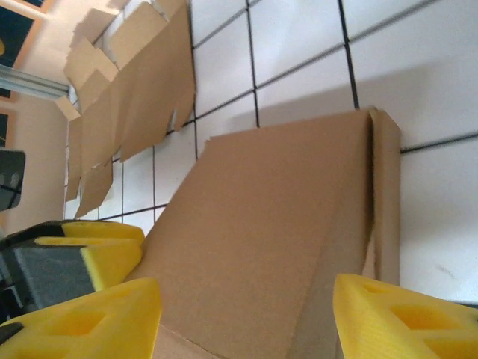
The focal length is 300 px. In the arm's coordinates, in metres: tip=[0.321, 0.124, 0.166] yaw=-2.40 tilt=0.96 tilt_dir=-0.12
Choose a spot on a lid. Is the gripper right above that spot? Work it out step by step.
Lid: pixel (276, 224)
Spot straight below the gripper: (380, 267)
Error right in the image ≈ -0.033 m
Error up in the image ≈ 0.026 m
Image right, in the arm's axes = (cos(yaw), sin(yaw)) = (cos(-2.40), sin(-2.40)) = (-0.737, -0.675)
Image up, in the arm's axes = (-sin(yaw), cos(yaw)) = (0.675, -0.737)
Move = error right × image right + error up × image up = -0.033 × (-0.737, -0.675) + 0.026 × (0.675, -0.737) = (0.042, 0.003) m
New position = tip + move = (0.321, 0.124) + (0.042, 0.003) = (0.363, 0.127) m
Distance to move = √(0.042² + 0.003²) = 0.042 m
Lined up (within 0.02 m)? 0.042 ≥ 0.02, so no
